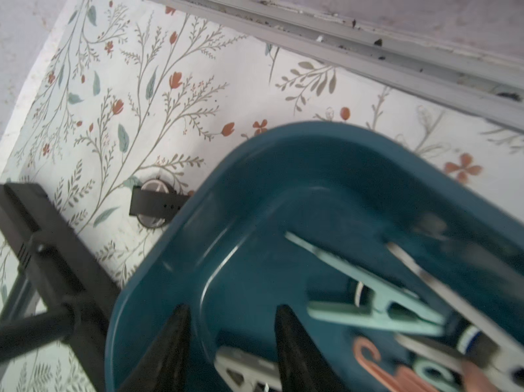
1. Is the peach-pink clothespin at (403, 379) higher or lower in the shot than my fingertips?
lower
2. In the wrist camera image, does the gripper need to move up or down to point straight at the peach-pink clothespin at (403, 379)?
down
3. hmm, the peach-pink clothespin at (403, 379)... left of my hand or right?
right
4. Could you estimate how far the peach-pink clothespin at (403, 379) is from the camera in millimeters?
109
